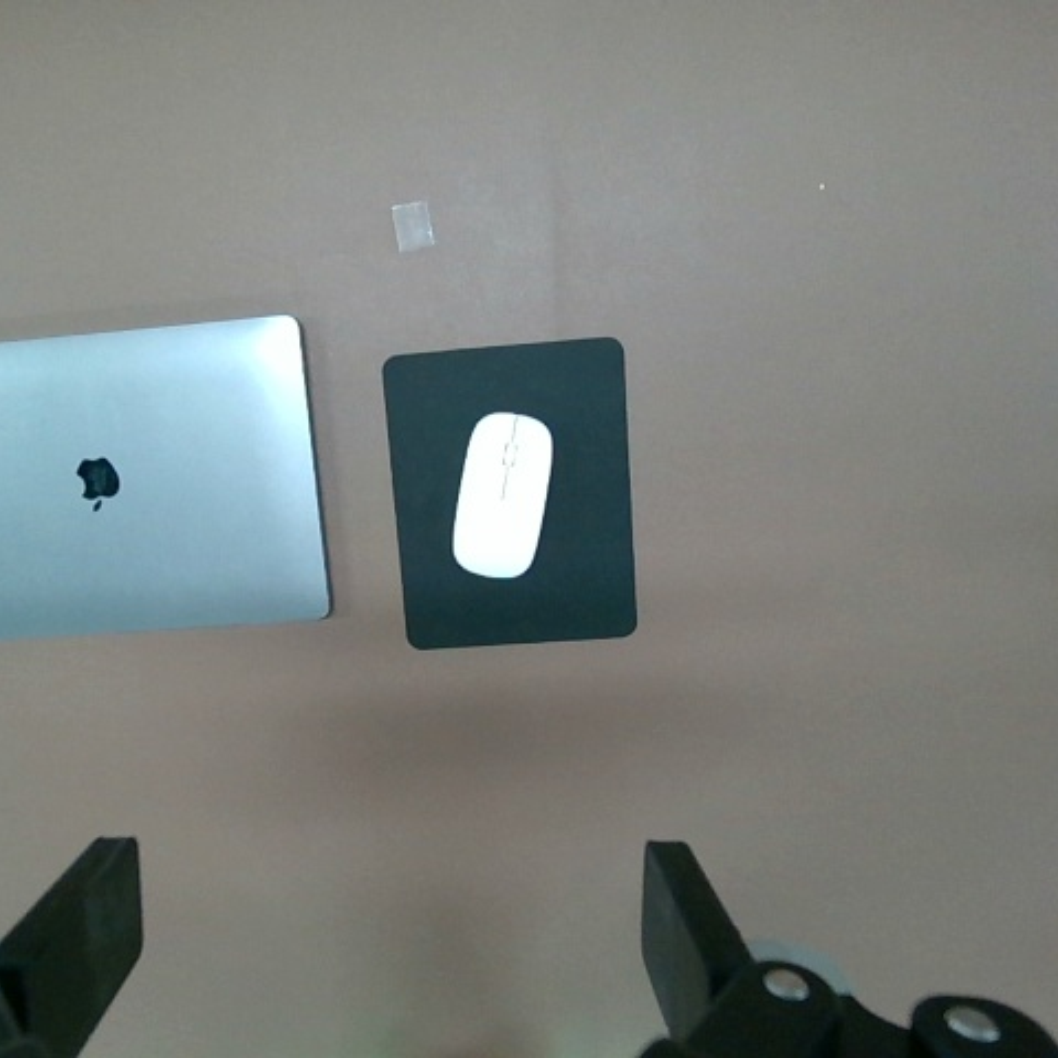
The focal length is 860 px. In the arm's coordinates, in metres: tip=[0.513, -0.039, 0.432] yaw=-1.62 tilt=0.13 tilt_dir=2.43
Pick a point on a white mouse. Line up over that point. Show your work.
White mouse: pixel (501, 501)
Going straight down, the gripper lands at: (484, 506)
Offset right in the image ≈ 0.013 m
Offset up in the image ≈ 0.004 m
Image right, in the arm's axes = (cos(yaw), sin(yaw)) = (cos(-1.62), sin(-1.62)) = (-0.049, -0.999)
Image up, in the arm's axes = (-sin(yaw), cos(yaw)) = (0.999, -0.049)
Move = offset right * image right + offset up * image up = 0.013 * (-0.049, -0.999) + 0.004 * (0.999, -0.049) = (0.003, -0.013) m
New position = tip + move = (0.513, -0.039) + (0.003, -0.013) = (0.516, -0.052) m
Length of the move = sqrt(0.003^2 + (-0.013)^2) = 0.013 m
Lined up to begin with (within 0.02 m)? 0.013 < 0.02, so yes
